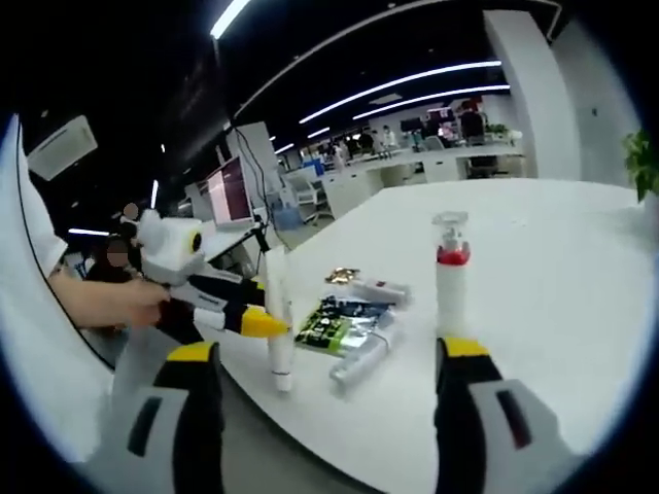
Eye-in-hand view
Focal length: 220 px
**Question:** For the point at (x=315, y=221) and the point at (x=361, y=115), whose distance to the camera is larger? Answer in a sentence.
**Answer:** The point at (x=361, y=115) is farther.

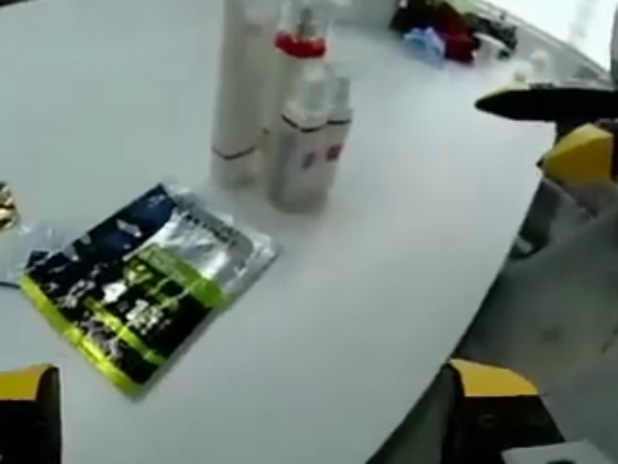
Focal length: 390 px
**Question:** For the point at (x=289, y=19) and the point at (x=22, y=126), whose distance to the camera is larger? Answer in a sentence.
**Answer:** The point at (x=22, y=126) is farther.

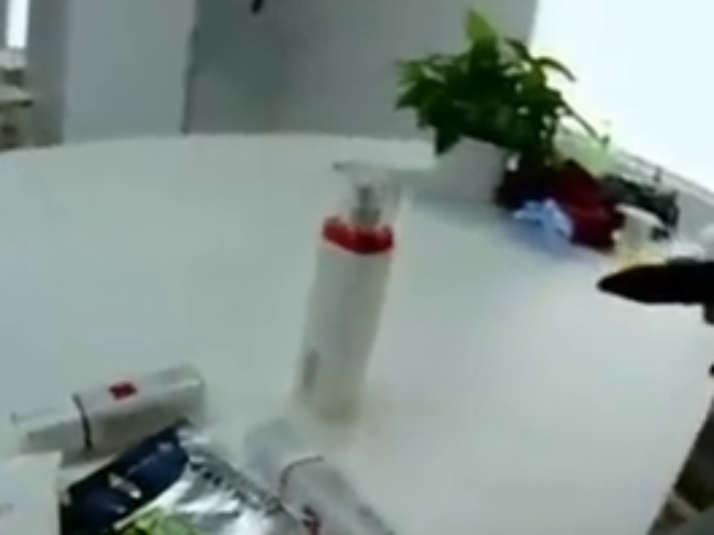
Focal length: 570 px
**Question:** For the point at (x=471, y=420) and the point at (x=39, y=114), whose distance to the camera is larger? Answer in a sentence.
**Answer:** The point at (x=39, y=114) is farther.

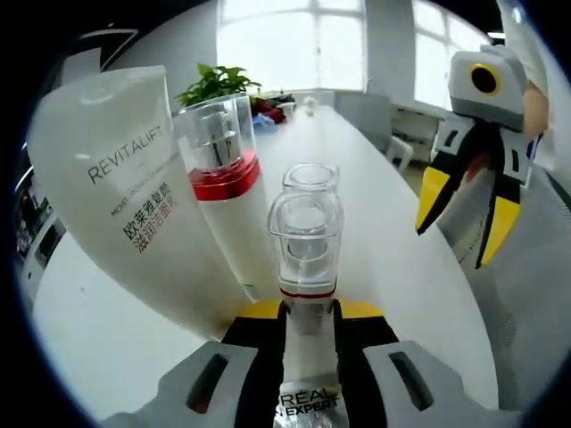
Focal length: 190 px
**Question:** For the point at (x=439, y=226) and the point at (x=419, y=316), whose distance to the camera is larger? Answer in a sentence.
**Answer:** The point at (x=439, y=226) is farther.

